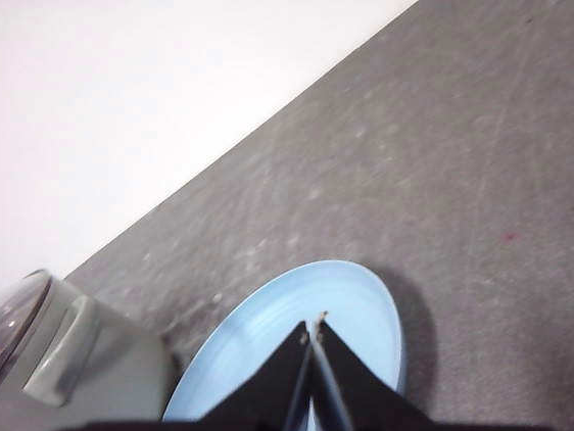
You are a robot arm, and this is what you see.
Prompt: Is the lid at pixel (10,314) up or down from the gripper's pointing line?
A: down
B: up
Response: A: down

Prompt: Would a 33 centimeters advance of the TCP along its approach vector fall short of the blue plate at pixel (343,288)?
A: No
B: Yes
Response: A: No

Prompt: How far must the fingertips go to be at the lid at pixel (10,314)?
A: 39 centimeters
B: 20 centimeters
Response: A: 39 centimeters

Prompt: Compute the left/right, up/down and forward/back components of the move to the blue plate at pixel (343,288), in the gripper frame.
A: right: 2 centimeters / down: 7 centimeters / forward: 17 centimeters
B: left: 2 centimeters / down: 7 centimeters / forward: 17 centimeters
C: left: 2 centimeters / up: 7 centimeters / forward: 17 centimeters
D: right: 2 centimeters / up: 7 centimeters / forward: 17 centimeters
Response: A: right: 2 centimeters / down: 7 centimeters / forward: 17 centimeters

